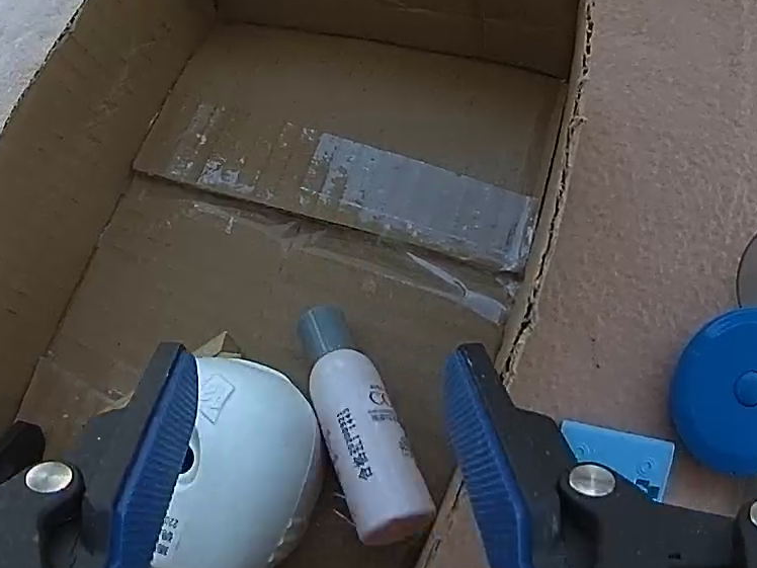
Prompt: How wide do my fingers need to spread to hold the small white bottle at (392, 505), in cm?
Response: 2.0 cm

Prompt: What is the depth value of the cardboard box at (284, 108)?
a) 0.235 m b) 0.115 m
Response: a

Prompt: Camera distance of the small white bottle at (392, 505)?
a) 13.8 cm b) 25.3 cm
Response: a

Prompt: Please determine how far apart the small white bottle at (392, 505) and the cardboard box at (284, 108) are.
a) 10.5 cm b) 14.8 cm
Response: b

